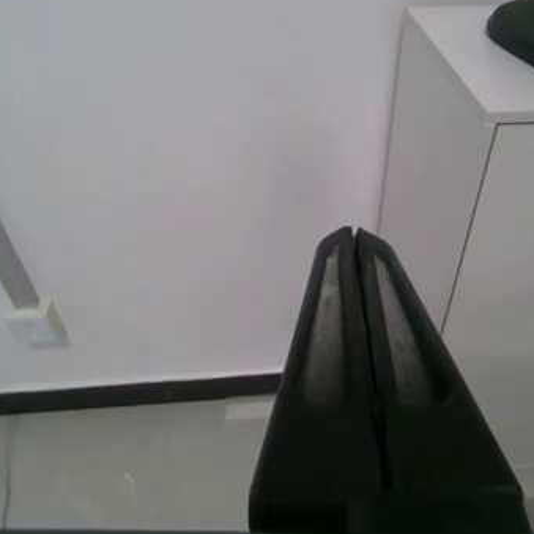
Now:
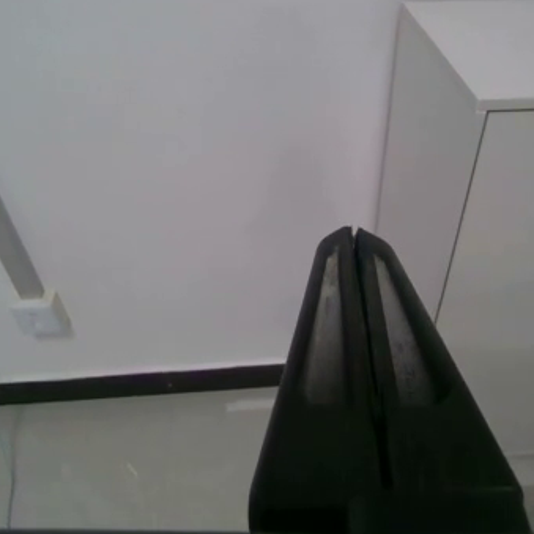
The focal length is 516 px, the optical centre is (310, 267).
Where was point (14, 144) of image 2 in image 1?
[8, 152]
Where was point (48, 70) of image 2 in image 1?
[42, 76]
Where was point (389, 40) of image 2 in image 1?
[393, 46]
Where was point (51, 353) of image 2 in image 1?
[46, 363]
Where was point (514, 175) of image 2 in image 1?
[524, 189]
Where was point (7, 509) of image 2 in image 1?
[1, 519]
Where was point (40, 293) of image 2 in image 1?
[35, 303]
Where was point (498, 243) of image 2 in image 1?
[506, 258]
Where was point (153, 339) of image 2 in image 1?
[151, 348]
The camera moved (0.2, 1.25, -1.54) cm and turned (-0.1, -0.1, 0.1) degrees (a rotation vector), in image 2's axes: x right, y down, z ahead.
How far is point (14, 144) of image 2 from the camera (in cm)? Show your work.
Match in image 1: (8, 152)
Lens distortion: small
Corrected for the turn = (8, 152) rotated by (0.1, 0.1, -0.1) degrees = (9, 152)
Parallax in y = 152 - 144 = 8 px, too small to triangulate
Depth by eye: about 61.8 cm
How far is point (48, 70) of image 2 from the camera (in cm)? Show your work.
Match in image 1: (42, 76)
Lens distortion: small
Corrected for the turn = (42, 76) rotated by (0.1, 0.1, -0.1) degrees = (43, 76)
Parallax in y = 76 - 70 = 6 px, too small to triangulate
Depth by eye: about 56.6 cm
